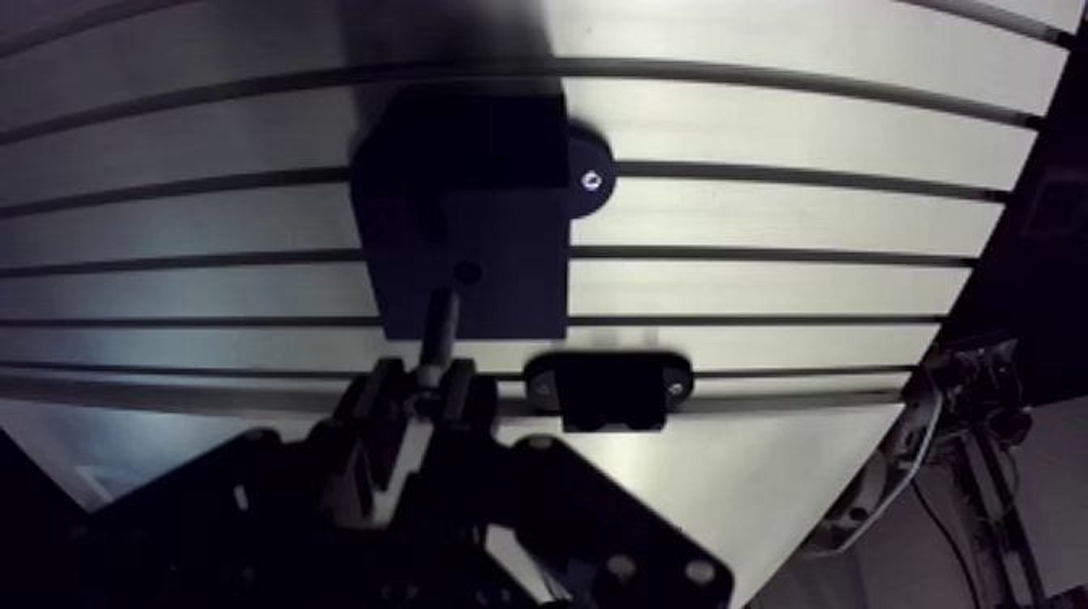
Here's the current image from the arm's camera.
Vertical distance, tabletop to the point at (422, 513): 19.1 centimetres
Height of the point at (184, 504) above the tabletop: 19.1 centimetres
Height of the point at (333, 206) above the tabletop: 0.0 centimetres
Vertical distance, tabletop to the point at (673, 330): 0.0 centimetres
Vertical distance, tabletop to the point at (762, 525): 1.7 centimetres
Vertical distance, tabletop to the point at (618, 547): 19.6 centimetres
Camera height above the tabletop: 23.6 centimetres
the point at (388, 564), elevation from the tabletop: 20.4 centimetres
